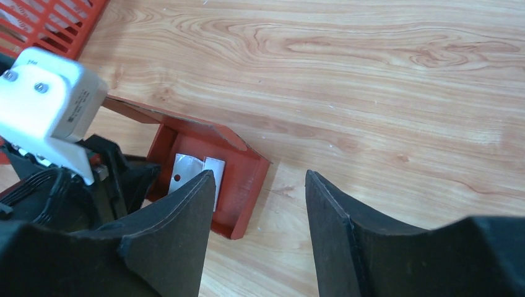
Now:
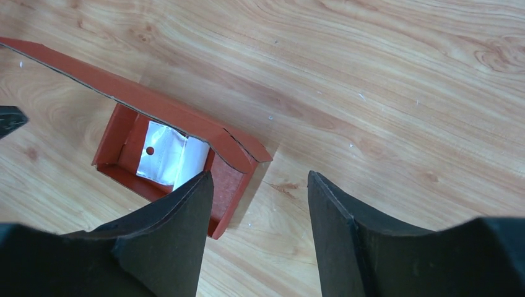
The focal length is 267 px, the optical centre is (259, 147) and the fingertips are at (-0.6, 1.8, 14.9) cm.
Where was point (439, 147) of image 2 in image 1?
[402, 133]
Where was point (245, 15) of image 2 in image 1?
[234, 68]
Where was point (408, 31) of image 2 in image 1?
[356, 53]
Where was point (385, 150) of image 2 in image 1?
[359, 144]
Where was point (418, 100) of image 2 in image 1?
[376, 100]
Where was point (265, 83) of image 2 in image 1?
[255, 112]
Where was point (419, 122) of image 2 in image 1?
[381, 117]
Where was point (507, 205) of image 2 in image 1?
[473, 169]
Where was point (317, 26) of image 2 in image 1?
[287, 64]
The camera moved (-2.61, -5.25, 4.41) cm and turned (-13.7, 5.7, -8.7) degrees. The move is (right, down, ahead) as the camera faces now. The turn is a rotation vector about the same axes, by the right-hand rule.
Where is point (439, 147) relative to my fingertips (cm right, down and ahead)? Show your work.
Same point in image 1: (402, 133)
Lens distortion: small
Corrected for the turn = (402, 133) rotated by (13.7, -5.7, 8.7) degrees = (379, 89)
Shift in x = 379 - 439 = -60 px
Pixels from centre = 379 - 259 = 120 px
Depth = (focal length · move right - pixels from centre · move ahead) / shift = (267 · (-2.61) - 120 · 4.41) / (-60) = (-696.87 - 529.2) / (-60) = -1226.07 / (-60) = 20.4 cm
Right of the camera ≈ 13.9 cm
Down from the camera ≈ 0.0 cm
Offset = (right, down, depth) - fingertips = (13.9, 0.0, 20.4) - (-0.6, 1.8, 14.9) = (14.5, -1.8, 5.5) cm
Between the fingers? no
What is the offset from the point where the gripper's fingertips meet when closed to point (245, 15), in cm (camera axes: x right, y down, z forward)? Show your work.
Same point in image 1: (234, 68)
Lens distortion: small
Corrected for the turn = (234, 68) rotated by (13.7, -5.7, 8.7) degrees = (222, -15)
Shift in y = -15 - 15 = -30 px
Pixels from centre = -15 - 147 = -162 px
Depth = (focal length · move down - pixels from centre · move ahead) / shift = (267 · (-5.25) - (-162) · 4.41) / (-30) = (-1401.75 - (-714.42)) / (-30) = -687.33 / (-30) = 22.9 cm
Right of the camera = (x - centre x) · depth / focal length = (245 - 259) · 22.9 / 267 = -1.2 cm
Down from the camera = (y - centre y) · depth / focal length = (15 - 147) · 22.9 / 267 = -11.3 cm
Offset = (right, down, depth) - fingertips = (-1.2, -11.3, 22.9) - (-0.6, 1.8, 14.9) = (-0.6, -13.1, 8.0) cm
Between the fingers? no
